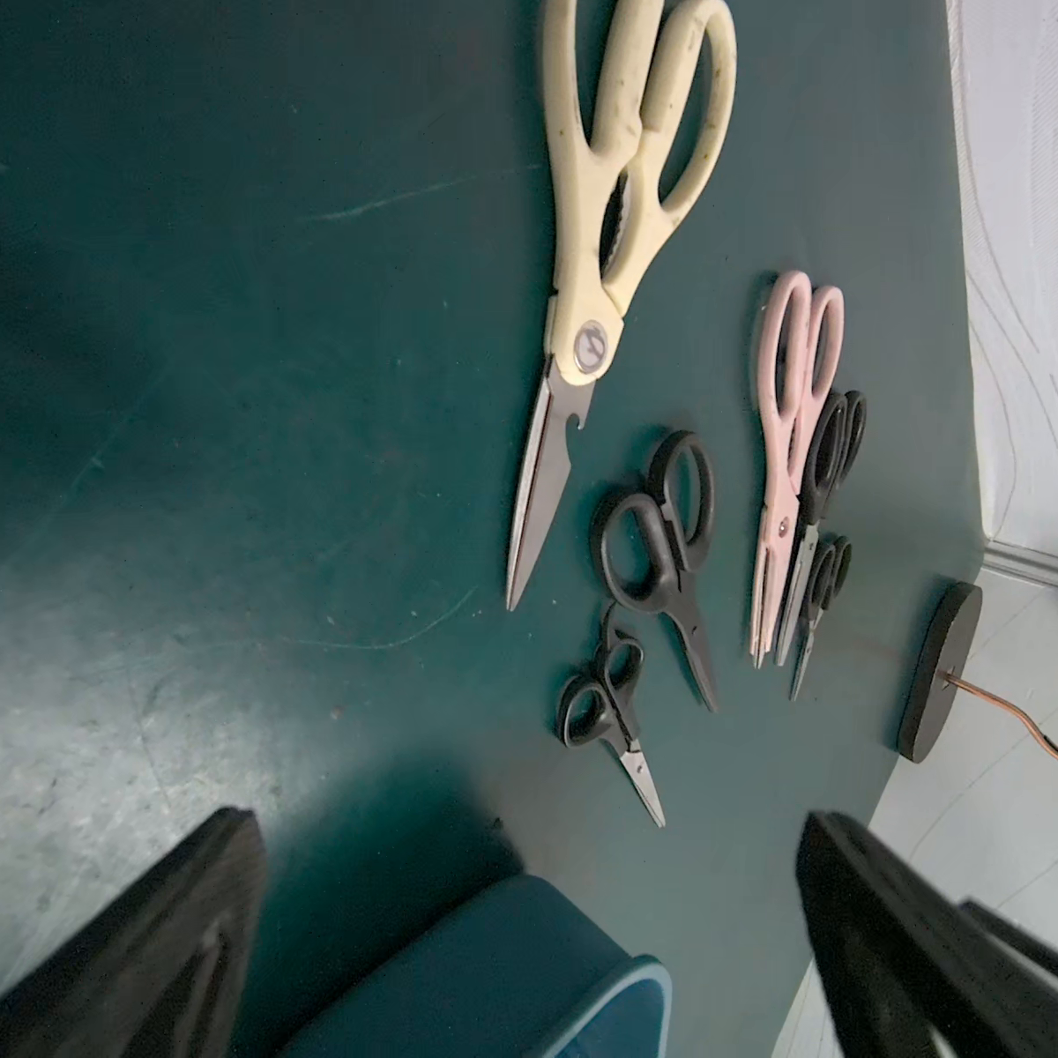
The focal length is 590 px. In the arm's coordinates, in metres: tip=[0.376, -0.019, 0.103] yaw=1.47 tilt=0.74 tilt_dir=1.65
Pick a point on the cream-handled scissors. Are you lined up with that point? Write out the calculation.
Cream-handled scissors: pixel (608, 167)
Spot straight below the gripper: (308, 627)
Gap right in the image ≈ 0.099 m
Gap up in the image ≈ 0.111 m
Image right, in the arm's axes = (cos(yaw), sin(yaw)) = (cos(1.47), sin(1.47)) = (0.101, 0.995)
Image up, in the arm's axes = (-sin(yaw), cos(yaw)) = (-0.995, 0.101)
Move = gap right × image right + gap up × image up = 0.099 × (0.101, 0.995) + 0.111 × (-0.995, 0.101) = (-0.100, 0.110) m
Goal = tip + move = (0.376, -0.019) + (-0.100, 0.110) = (0.276, 0.091) m
Length of the move = √((-0.100)² + 0.110²) = 0.149 m
Lined up (within 0.02 m)? 0.149 ≥ 0.02, so no
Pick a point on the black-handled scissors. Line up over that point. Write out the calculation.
Black-handled scissors: pixel (679, 548)
Spot straight below the gripper: (308, 627)
Gap right in the image ≈ 0.154 m
Gap up in the image ≈ -0.019 m (measured parallel to the ground, though from here the point appears above the landing spot)
Image right, in the arm's axes = (cos(yaw), sin(yaw)) = (cos(1.47), sin(1.47)) = (0.101, 0.995)
Image up, in the arm's axes = (-sin(yaw), cos(yaw)) = (-0.995, 0.101)
Move = gap right × image right + gap up × image up = 0.154 × (0.101, 0.995) + (-0.019) × (-0.995, 0.101) = (0.034, 0.151) m
Goal = tip + move = (0.376, -0.019) + (0.034, 0.151) = (0.410, 0.132) m
Length of the move = √(0.034² + 0.151²) = 0.155 m
Lined up to begin with (within 0.02 m)? 0.155 ≥ 0.02, so no
